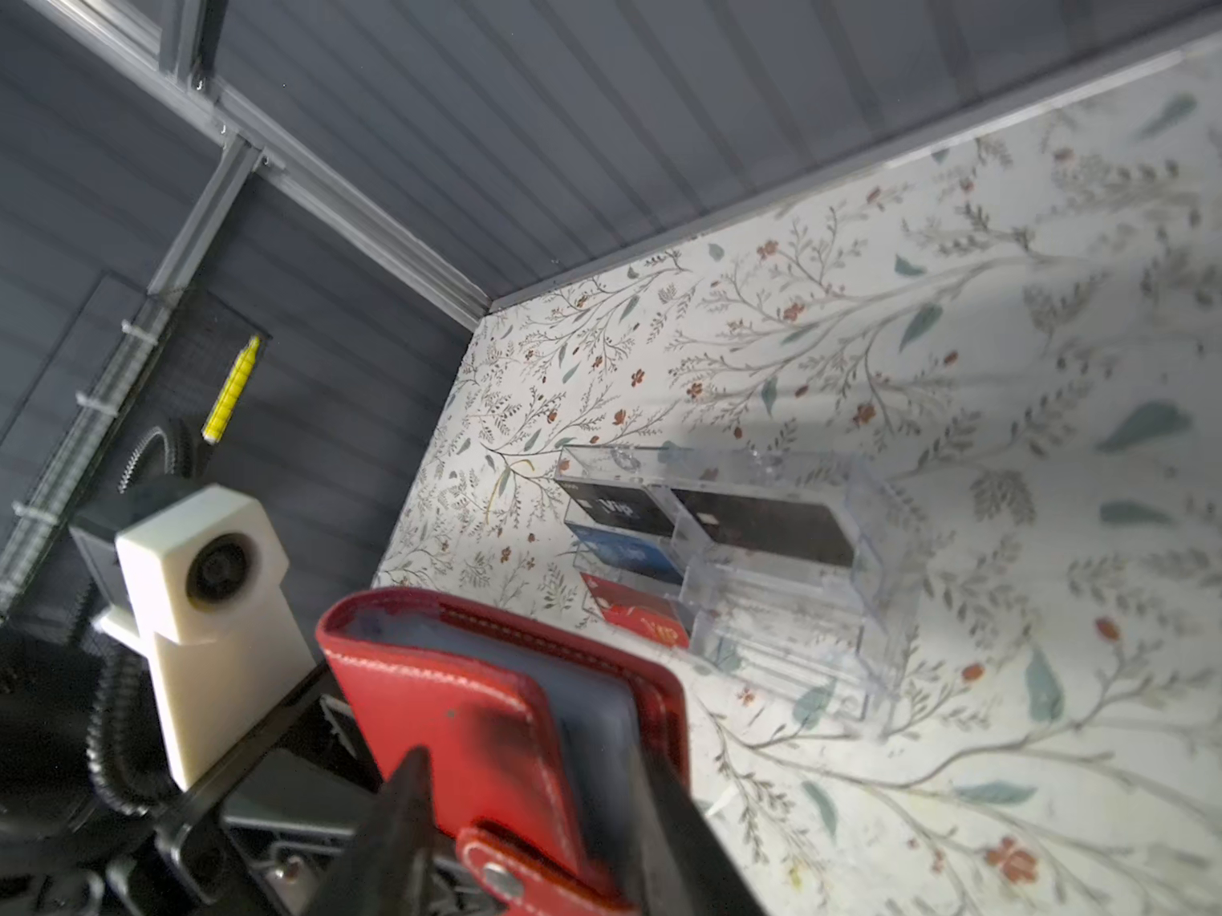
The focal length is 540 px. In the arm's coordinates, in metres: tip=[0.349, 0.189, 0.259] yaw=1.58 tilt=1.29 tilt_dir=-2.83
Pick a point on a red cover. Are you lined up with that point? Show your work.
Red cover: pixel (437, 699)
Spot straight below the gripper: (943, 873)
Error right in the picture ≈ -0.011 m
Error up in the picture ≈ 0.012 m
Picture right, in the arm's axes = (cos(yaw), sin(yaw)) = (cos(1.58), sin(1.58)) = (-0.009, 1.000)
Picture up, in the arm's axes = (-sin(yaw), cos(yaw)) = (-1.000, -0.009)
Move = error right · picture right + error up · picture up = -0.011 · (-0.009, 1.000) + 0.012 · (-1.000, -0.009) = (-0.012, -0.011) m
Goal = tip + move = (0.349, 0.189) + (-0.012, -0.011) = (0.337, 0.178) m
Distance to move = √((-0.012)² + (-0.011)²) = 0.016 m
Lined up (within 0.02 m)? 0.016 < 0.02, so yes
